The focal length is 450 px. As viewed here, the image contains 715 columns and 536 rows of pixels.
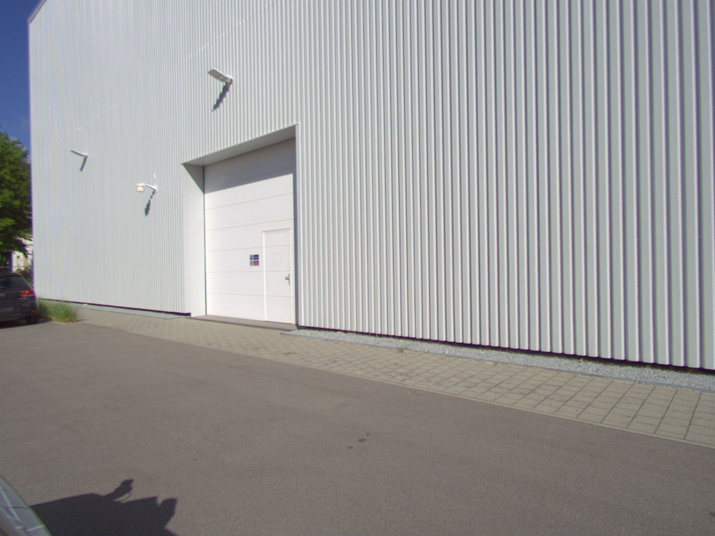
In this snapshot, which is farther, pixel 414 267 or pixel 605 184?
pixel 414 267

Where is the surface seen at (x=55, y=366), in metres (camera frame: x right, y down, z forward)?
(-4.79, 1.52, 7.05)

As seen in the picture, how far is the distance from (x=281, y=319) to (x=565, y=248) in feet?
22.8

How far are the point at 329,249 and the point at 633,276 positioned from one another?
522 cm

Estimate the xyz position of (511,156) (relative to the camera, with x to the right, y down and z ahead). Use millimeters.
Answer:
(2222, -1565, 6468)

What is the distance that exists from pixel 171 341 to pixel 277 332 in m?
2.14

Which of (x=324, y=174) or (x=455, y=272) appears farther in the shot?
(x=324, y=174)

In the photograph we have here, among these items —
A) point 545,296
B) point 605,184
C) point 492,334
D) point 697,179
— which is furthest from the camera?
point 492,334

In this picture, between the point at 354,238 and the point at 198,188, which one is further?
the point at 198,188

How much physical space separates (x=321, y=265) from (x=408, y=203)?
7.74ft

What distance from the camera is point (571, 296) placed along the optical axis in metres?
5.96

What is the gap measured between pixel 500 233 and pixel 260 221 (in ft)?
22.2

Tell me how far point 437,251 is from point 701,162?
353 cm

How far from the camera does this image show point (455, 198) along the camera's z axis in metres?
7.06

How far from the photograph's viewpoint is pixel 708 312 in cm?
502

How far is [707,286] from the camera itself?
197 inches

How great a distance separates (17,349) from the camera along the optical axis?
8.78 m

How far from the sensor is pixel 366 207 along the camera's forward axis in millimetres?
8256

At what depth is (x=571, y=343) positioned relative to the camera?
5932mm

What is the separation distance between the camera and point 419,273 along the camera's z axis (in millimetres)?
7533

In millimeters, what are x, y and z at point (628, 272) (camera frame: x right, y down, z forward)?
(3332, 46, 5529)

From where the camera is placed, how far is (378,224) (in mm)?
8068

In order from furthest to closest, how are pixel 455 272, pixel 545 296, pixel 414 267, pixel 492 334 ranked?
pixel 414 267 > pixel 455 272 > pixel 492 334 > pixel 545 296
